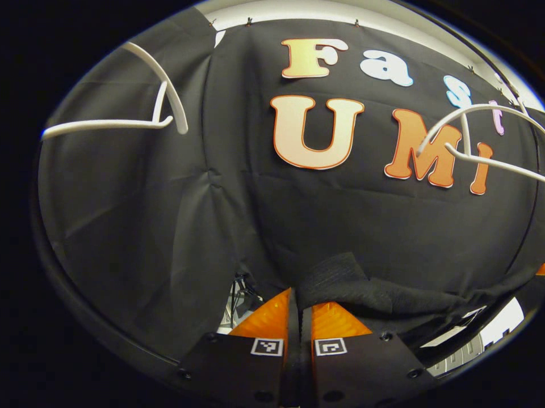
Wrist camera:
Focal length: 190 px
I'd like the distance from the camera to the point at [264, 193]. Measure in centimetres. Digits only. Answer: 79.3
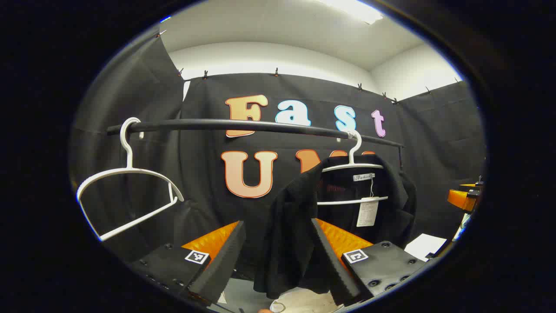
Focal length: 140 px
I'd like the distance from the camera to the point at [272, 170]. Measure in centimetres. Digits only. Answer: 87.1
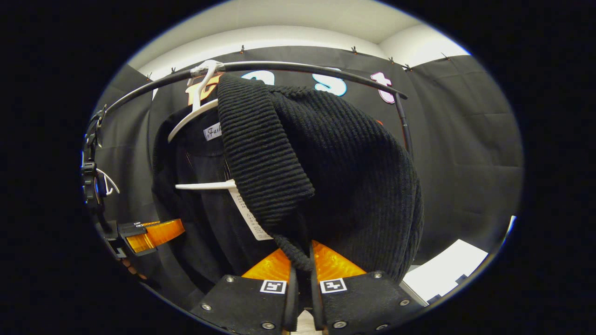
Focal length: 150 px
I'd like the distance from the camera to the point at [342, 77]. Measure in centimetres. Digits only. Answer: 21.2
